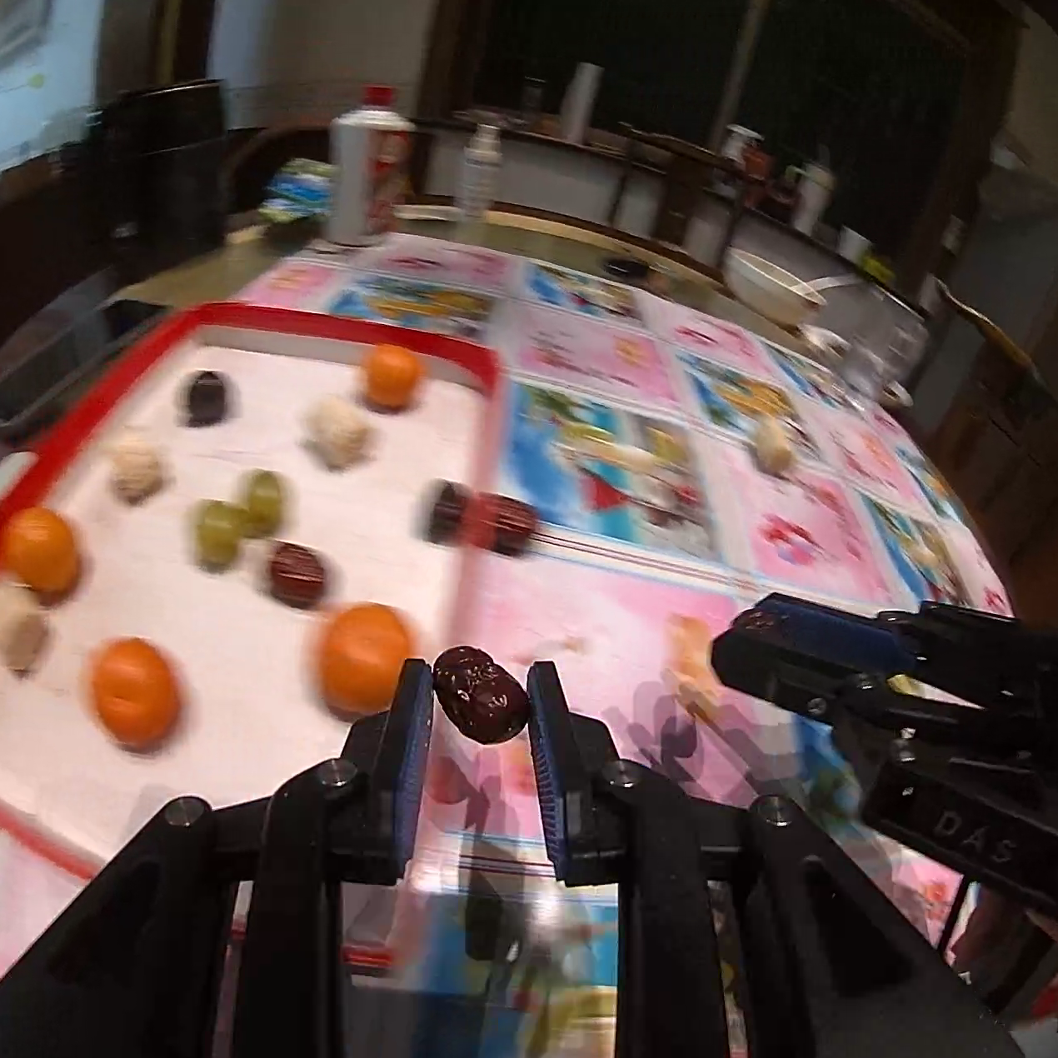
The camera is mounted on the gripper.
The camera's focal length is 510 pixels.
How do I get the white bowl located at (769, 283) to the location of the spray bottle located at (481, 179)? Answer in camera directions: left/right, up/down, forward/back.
44.5 cm left / 11.7 cm up / 3.0 cm back
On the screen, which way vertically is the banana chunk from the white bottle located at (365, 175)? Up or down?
down
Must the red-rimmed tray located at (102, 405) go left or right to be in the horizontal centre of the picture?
right
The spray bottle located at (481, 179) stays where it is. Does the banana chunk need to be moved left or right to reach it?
left
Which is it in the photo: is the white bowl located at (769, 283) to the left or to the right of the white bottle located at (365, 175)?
right
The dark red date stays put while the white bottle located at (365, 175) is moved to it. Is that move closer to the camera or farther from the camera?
closer
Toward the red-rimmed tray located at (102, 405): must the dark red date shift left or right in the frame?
left
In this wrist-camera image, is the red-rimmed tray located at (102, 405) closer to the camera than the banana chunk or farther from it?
closer
